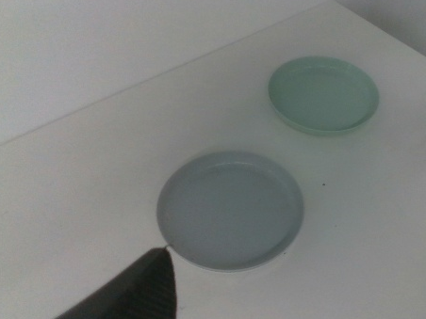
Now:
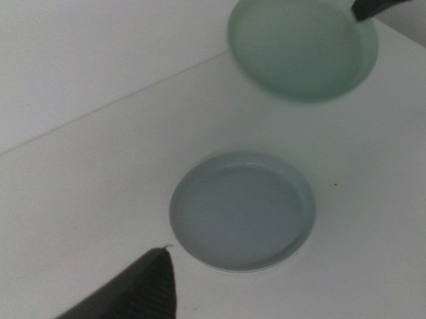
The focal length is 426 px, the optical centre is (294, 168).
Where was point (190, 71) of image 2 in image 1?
[180, 69]
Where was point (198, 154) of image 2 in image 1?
[186, 153]
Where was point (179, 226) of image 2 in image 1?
[167, 225]
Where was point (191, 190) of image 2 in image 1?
[179, 189]
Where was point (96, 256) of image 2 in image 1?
[82, 255]
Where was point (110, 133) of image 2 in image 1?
[98, 131]
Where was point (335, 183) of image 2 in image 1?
[324, 183]
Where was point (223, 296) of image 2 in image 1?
[211, 296]
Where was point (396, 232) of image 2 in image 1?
[383, 232]
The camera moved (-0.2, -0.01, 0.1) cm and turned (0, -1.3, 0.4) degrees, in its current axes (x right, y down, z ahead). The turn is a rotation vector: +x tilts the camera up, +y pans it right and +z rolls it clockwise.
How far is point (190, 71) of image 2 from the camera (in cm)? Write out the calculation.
In image 1: (180, 69)
Lens distortion: small
Corrected for the turn = (180, 69) rotated by (0, 1.3, -0.4) degrees = (190, 70)
Parallax in y = 70 - 71 = -1 px, too small to triangulate
Estimated depth ~ 73.4 cm
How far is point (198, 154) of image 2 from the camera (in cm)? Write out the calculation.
In image 1: (186, 153)
Lens distortion: small
Corrected for the turn = (186, 153) rotated by (0, 1.3, -0.4) degrees = (196, 154)
Parallax in x = 196 - 198 = -2 px, too small to triangulate
Estimated depth ~ 62.1 cm
